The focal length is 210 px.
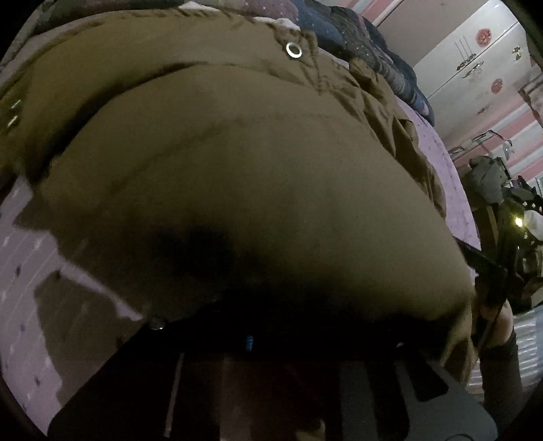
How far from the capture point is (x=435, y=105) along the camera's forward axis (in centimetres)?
117.8

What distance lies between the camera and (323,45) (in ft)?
1.262
